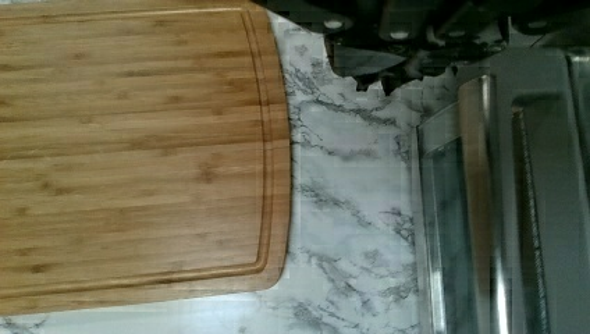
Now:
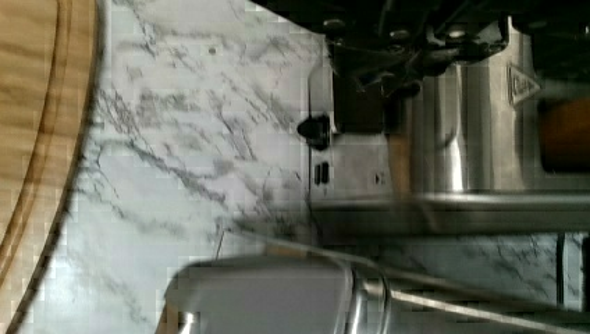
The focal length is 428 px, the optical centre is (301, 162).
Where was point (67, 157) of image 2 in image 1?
[282, 117]
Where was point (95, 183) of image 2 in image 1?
[303, 134]
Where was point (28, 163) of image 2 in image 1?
[261, 128]
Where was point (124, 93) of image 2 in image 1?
[301, 67]
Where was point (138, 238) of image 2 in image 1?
[345, 166]
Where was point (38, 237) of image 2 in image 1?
[284, 176]
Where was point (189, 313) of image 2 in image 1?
[486, 78]
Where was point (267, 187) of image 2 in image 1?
[426, 105]
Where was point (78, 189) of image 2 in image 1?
[295, 142]
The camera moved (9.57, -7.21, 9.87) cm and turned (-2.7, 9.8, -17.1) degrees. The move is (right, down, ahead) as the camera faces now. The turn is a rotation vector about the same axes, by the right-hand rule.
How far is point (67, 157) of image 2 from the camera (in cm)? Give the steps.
Match in image 1: (282, 117)
Lens distortion: small
Corrected for the turn = (282, 117) rotated by (2.7, -9.8, 17.1) degrees = (226, 81)
Parallax in x = 226 - 67 = 159 px
Pixels from centre = 226 - 301 = -75 px
Depth = (focal length * move right - pixels from centre * move ahead) / parallax = (428 * 9.57 - (-75) * 9.87) / 159 = (4095.96 - (-740.25)) / 159 = 4836.21 / 159 = 30.4 cm
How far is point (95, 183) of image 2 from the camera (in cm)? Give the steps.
Match in image 1: (303, 134)
Lens distortion: small
Corrected for the turn = (303, 134) rotated by (2.7, -9.8, 17.1) degrees = (241, 104)
Parallax in x = 241 - 95 = 146 px
Pixels from centre = 241 - 301 = -60 px
Depth = (focal length * move right - pixels from centre * move ahead) / parallax = (428 * 9.57 - (-60) * 9.87) / 146 = (4095.96 - (-592.2)) / 146 = 4688.16 / 146 = 32.1 cm
